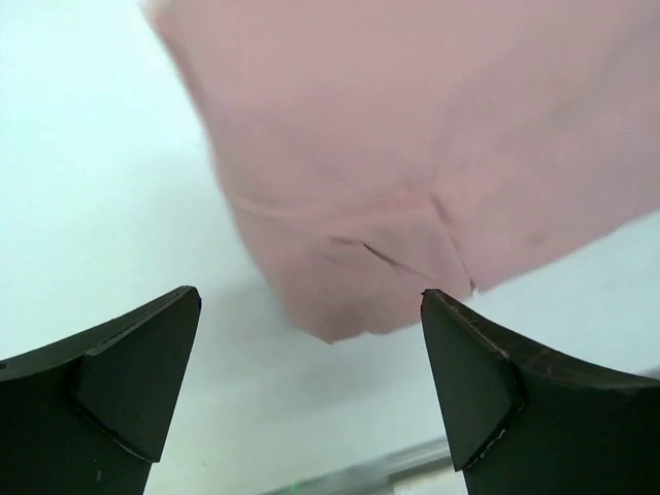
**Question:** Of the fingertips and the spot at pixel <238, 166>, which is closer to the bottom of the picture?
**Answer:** the fingertips

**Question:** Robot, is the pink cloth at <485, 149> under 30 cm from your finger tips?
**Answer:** yep

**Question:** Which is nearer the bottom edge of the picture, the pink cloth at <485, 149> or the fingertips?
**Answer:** the fingertips

